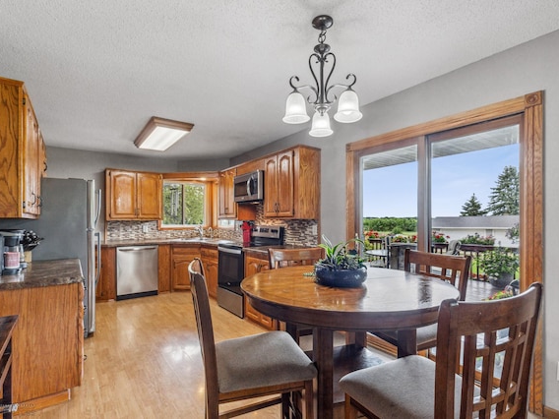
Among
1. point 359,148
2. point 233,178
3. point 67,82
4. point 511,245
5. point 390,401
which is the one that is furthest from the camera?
point 233,178

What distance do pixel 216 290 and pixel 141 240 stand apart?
1.98 meters

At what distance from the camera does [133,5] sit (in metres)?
1.80

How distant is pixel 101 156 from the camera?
18.7 feet

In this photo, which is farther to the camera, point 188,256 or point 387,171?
point 188,256

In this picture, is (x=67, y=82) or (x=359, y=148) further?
(x=359, y=148)

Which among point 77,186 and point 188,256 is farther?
point 188,256

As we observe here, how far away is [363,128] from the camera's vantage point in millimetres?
3329

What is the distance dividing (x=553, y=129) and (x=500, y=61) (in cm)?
62

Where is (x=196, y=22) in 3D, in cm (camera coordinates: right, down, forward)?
(-49, -110, 194)

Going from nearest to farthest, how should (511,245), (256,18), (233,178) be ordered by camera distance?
(256,18)
(511,245)
(233,178)

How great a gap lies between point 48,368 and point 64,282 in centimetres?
58

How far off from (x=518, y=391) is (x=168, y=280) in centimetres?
520

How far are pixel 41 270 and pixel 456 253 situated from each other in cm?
334

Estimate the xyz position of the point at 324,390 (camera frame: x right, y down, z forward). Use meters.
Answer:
(0.21, 0.84, 1.51)

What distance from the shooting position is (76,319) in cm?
235

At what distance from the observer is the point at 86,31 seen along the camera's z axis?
2058 millimetres

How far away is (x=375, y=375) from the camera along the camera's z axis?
1.34m

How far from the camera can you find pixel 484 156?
8.13 ft

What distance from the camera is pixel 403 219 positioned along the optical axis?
10.1ft

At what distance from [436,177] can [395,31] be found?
1.34 metres

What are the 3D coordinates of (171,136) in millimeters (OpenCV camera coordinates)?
(-1389, -949, 4298)

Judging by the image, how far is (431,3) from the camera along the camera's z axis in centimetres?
173
